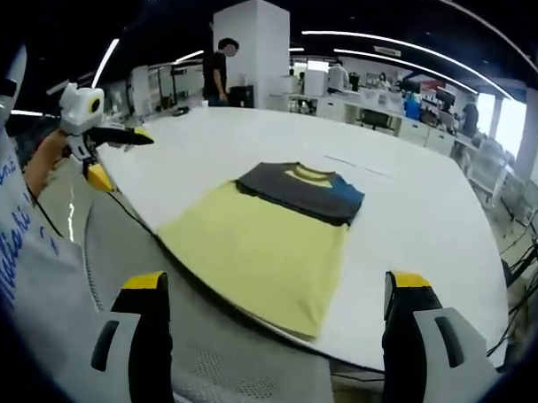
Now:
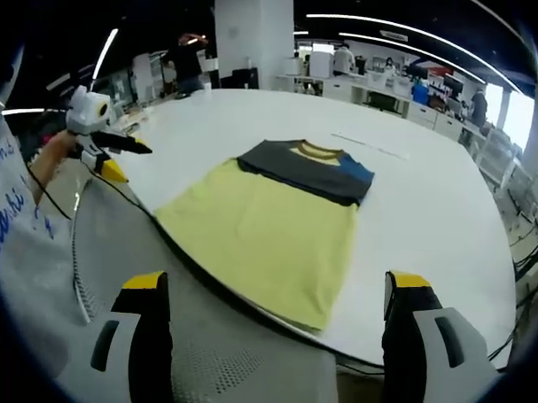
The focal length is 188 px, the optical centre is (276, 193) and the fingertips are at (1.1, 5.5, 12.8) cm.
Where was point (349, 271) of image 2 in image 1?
[340, 285]
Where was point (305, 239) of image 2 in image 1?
[298, 257]
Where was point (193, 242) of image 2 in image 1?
[193, 257]
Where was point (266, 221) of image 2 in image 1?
[262, 241]
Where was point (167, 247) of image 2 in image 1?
[168, 261]
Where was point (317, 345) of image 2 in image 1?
[311, 351]
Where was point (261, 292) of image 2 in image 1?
[257, 303]
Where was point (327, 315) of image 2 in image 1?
[319, 324]
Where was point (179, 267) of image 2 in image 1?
[180, 279]
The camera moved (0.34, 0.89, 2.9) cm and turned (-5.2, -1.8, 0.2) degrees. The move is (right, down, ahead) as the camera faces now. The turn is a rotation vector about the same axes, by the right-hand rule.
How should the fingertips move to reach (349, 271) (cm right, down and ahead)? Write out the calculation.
Same point in image 1: (340, 285)
Lens distortion: too large to triangulate
Estimated depth ≈ 24.7 cm
Right of the camera ≈ 10.9 cm
Down from the camera ≈ 11.7 cm
Offset = (right, down, depth) - fingertips = (10.9, 11.7, 24.7) - (1.1, 5.5, 12.8) = (9.8, 6.2, 11.9) cm
Would closing now pinch that exact spot? no
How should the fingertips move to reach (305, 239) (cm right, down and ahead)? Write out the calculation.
Same point in image 1: (298, 257)
Lens distortion: small
Without the rotation = (298, 257) rotated by (5.2, 1.8, -0.2) degrees = (304, 239)
Parallax in x = 304 - 305 = -1 px, too small to triangulate
Estimated depth ≈ 29.4 cm
Right of the camera ≈ 4.6 cm
Down from the camera ≈ 7.5 cm
Offset = (right, down, depth) - fingertips = (4.6, 7.5, 29.4) - (1.1, 5.5, 12.8) = (3.5, 2.0, 16.6) cm
Would closing now pinch that exact spot? no
